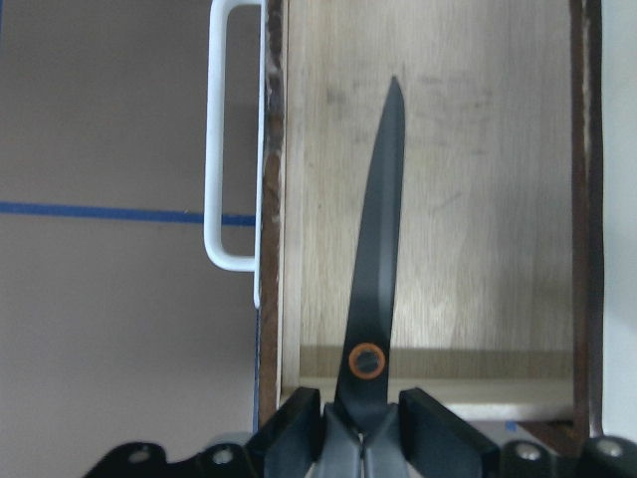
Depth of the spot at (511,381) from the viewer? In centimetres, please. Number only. 29.6
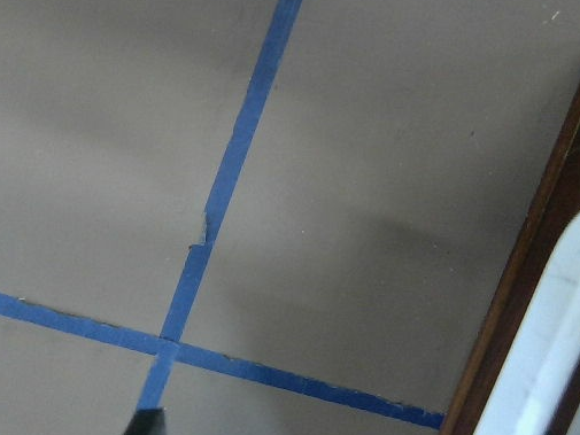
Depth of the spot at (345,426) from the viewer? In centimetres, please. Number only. 28.9
